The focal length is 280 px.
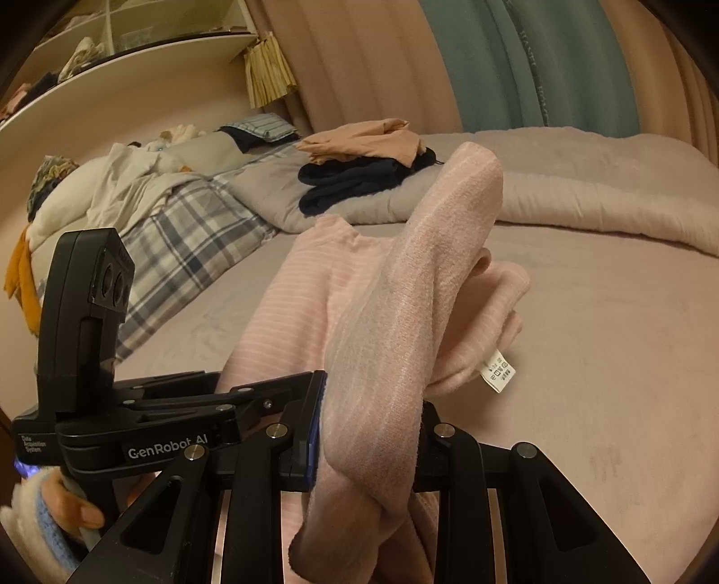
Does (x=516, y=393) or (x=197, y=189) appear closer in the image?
(x=516, y=393)

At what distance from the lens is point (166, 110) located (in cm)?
73.6

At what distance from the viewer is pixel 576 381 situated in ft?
0.547

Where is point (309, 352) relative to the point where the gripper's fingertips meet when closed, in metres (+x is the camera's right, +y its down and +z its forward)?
(-0.031, -0.009, 0.037)

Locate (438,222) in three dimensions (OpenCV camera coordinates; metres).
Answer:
(0.024, -0.026, 0.078)

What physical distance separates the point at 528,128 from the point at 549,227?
2.326 ft

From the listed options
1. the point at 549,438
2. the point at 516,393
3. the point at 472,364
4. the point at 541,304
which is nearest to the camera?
the point at 472,364

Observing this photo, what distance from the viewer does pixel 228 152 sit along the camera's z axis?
2.743 feet

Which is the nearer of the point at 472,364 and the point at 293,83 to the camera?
the point at 472,364

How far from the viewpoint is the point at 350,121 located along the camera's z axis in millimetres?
1026

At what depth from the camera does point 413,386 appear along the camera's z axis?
6.9cm

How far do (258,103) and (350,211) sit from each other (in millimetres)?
1018

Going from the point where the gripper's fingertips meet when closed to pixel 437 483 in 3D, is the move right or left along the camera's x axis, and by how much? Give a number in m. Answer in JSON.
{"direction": "right", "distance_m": 0.021}

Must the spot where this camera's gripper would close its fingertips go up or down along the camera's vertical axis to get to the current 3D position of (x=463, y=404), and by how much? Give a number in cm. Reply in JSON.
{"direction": "down", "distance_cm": 3.9}

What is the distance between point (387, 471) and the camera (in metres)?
0.063

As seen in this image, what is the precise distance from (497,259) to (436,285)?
30.8 cm

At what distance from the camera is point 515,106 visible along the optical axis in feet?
2.308

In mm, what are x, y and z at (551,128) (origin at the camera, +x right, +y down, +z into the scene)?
(701, -651, 659)

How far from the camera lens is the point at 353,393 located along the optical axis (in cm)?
7.4

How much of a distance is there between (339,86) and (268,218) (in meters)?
0.773

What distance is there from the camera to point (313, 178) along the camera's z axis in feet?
1.889

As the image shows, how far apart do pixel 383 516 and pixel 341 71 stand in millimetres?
1350

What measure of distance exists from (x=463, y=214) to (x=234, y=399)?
0.115 metres

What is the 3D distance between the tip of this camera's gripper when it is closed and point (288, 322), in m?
0.068

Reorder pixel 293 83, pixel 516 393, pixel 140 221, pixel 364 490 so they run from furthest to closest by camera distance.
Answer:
pixel 293 83
pixel 140 221
pixel 516 393
pixel 364 490

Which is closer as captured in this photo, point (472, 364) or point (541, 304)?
point (472, 364)

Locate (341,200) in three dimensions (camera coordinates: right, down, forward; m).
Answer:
(-0.037, -0.240, 0.588)
